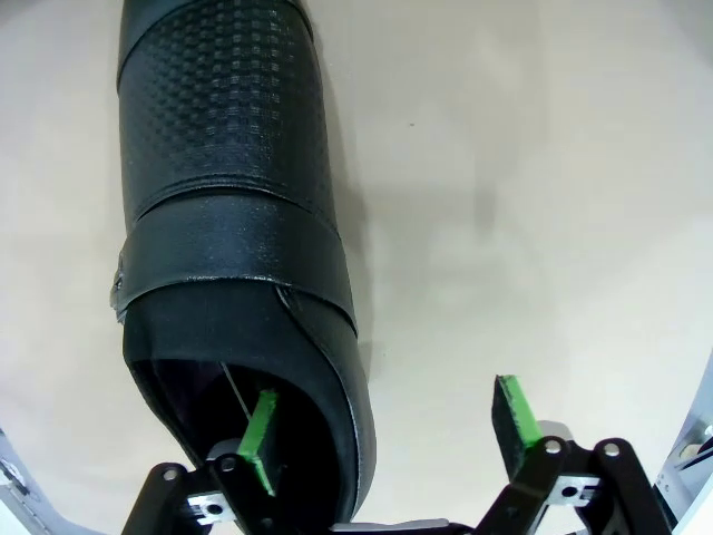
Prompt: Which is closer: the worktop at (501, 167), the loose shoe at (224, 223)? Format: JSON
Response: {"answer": "loose shoe"}

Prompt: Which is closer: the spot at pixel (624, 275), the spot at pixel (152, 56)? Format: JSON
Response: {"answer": "spot at pixel (152, 56)"}

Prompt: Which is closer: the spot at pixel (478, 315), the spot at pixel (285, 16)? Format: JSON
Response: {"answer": "spot at pixel (285, 16)"}

